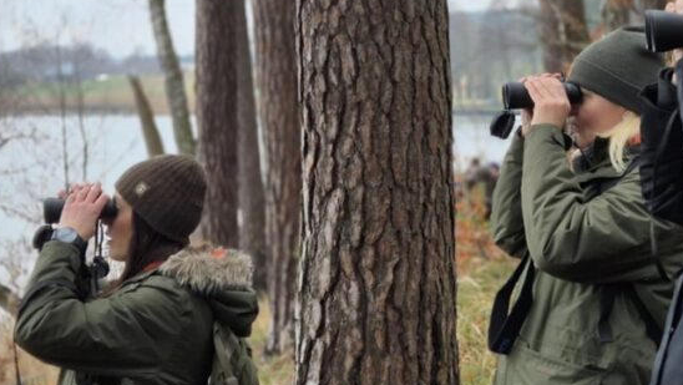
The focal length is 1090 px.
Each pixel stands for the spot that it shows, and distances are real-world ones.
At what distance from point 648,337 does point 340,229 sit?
1023 mm

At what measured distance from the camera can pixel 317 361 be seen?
11.4 feet

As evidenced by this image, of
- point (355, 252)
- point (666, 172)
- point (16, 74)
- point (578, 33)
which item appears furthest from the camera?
point (16, 74)

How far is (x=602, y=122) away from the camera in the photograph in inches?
121

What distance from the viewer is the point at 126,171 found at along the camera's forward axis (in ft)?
11.2

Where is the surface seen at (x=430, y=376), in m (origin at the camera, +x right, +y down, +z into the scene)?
(0.29, 0.59, 3.51)

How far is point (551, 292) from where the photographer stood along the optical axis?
3012mm

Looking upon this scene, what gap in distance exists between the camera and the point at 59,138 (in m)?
12.8

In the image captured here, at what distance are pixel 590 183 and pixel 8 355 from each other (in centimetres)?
666

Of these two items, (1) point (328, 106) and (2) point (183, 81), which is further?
(2) point (183, 81)

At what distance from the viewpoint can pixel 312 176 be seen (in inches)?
138

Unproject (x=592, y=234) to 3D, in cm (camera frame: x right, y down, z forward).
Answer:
(64, 11, 275)

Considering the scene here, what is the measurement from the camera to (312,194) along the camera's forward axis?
350 cm

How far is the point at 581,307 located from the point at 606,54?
2.41ft

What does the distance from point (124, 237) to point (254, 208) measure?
8911 mm

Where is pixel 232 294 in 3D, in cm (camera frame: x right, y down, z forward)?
(-32, 30, 334)

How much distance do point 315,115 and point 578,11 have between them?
9.01 meters

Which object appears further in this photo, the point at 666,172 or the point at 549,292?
the point at 549,292

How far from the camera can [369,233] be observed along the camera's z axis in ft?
11.2

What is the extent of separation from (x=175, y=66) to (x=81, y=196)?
1186 centimetres

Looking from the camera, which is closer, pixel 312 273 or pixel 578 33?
pixel 312 273

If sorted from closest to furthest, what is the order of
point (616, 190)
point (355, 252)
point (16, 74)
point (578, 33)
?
1. point (616, 190)
2. point (355, 252)
3. point (578, 33)
4. point (16, 74)

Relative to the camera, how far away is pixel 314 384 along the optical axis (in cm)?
349
